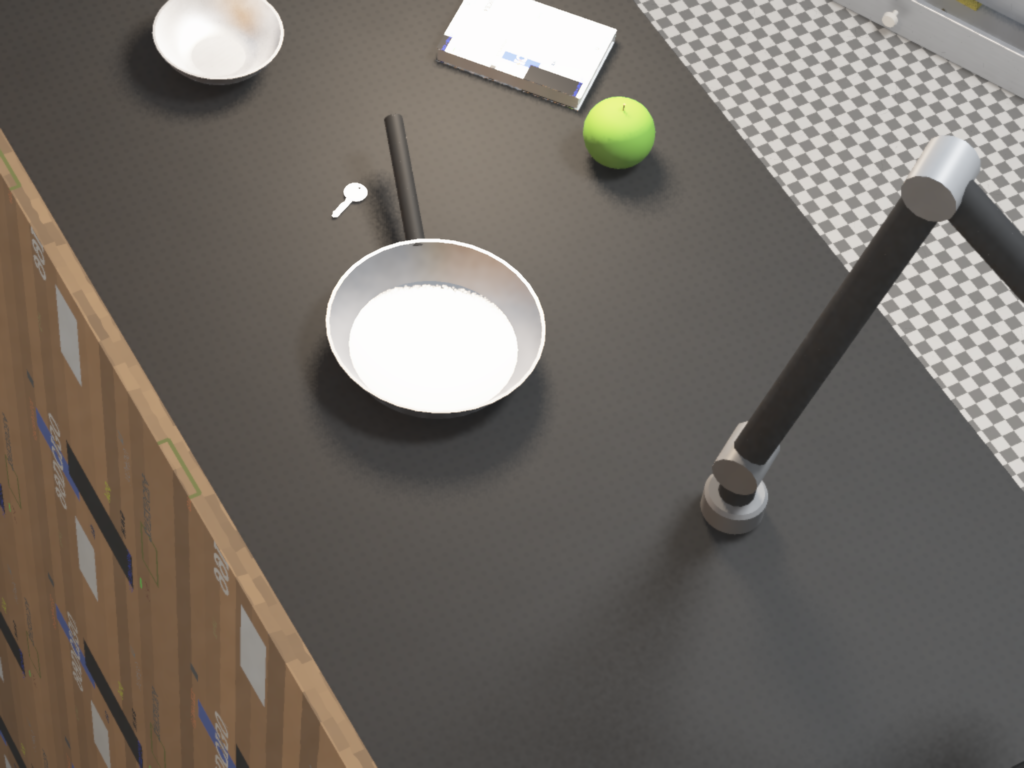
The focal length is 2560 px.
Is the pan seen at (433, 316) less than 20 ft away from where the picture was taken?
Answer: yep
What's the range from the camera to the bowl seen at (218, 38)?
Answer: 10.1 ft
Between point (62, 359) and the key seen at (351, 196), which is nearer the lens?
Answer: point (62, 359)
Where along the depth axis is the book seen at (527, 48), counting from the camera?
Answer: 10.2 ft
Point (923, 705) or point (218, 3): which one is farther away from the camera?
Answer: point (218, 3)
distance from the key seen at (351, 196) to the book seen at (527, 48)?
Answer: 1.0 ft
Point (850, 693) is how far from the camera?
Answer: 8.6 ft
